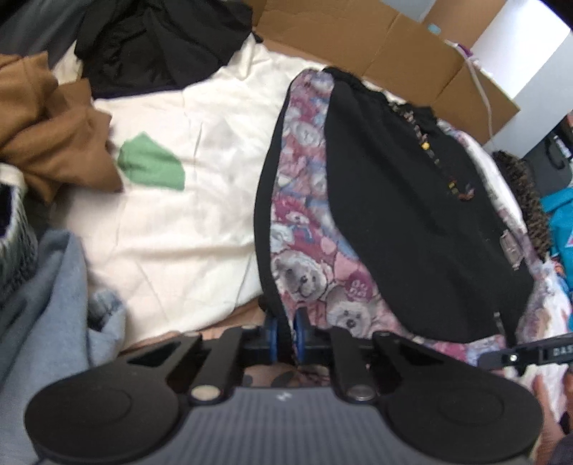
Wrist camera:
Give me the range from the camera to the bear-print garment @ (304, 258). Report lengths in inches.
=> 6.9in, roughly.
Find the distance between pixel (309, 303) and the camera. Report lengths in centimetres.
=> Approximately 16.3cm.
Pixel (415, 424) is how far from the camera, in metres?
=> Approximately 0.044m.
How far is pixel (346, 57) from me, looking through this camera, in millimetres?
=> 501mm from the camera.
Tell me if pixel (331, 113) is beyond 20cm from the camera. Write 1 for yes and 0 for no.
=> 1
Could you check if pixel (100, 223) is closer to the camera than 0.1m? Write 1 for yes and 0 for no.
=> 0
